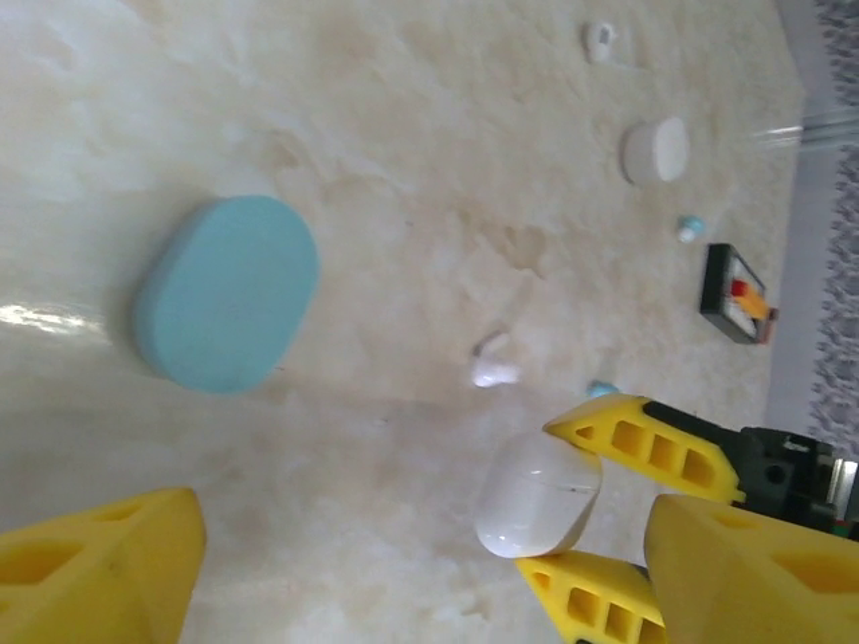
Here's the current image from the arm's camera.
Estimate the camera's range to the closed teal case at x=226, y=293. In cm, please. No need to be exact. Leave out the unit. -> 14
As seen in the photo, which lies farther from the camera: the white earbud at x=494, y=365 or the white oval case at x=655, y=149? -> white oval case
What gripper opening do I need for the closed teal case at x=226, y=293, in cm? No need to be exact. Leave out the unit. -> 4
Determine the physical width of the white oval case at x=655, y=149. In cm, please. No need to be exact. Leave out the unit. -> 4
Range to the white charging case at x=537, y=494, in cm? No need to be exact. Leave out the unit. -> 18
